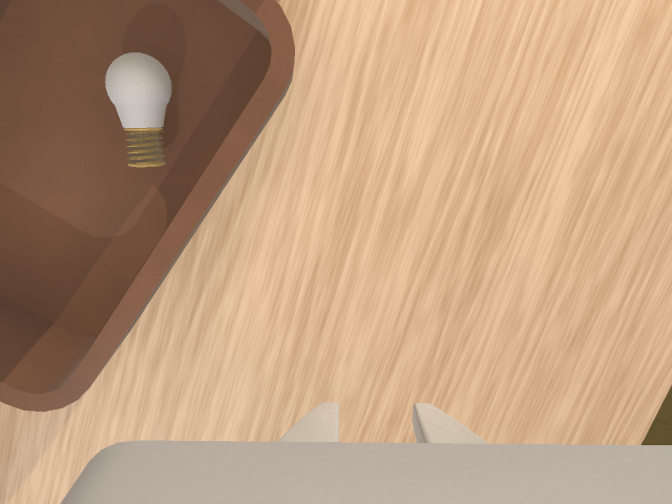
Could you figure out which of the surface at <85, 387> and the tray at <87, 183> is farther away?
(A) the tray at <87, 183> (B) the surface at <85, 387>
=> (A) the tray at <87, 183>
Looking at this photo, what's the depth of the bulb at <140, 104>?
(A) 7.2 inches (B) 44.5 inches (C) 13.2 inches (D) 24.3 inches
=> (A) 7.2 inches
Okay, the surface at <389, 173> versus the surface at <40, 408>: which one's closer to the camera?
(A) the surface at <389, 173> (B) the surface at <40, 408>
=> (B) the surface at <40, 408>
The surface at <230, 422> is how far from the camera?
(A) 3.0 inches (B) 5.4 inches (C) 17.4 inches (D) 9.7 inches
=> (D) 9.7 inches
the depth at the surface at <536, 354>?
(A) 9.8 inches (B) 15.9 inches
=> (A) 9.8 inches
